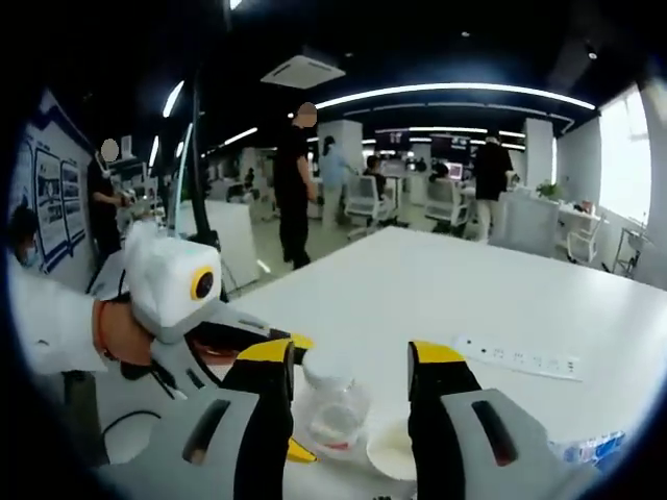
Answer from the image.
**What distance separates the point at 450,170 from the camera? Roughly is fine.**
2.8 m

**What distance separates the point at 524,285 from the camera? Roughly is fine.**
0.4 m

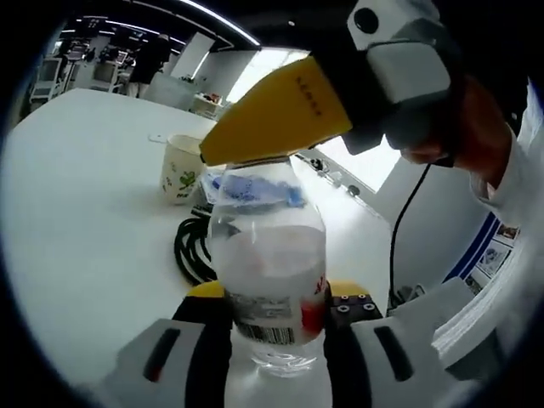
**What distance separates the point at 195,63 from the camera? Roughly is fine.**
3.8 m

**What distance separates the point at 236,82 from the camera? Roughly is fine.**
3.8 m

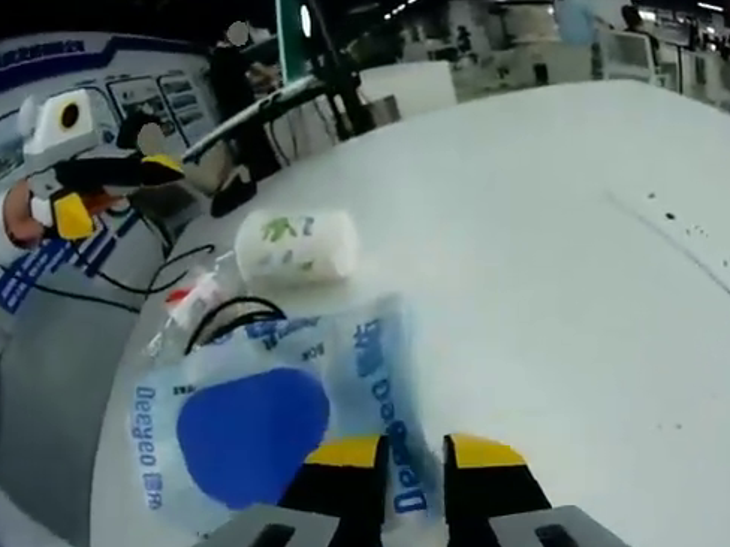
**What distance separates the point at 606,423 from the camera? Roughly is fine.**
0.1 m

**What distance separates the point at 474,271 from the camera? Roughly is fine.**
0.2 m

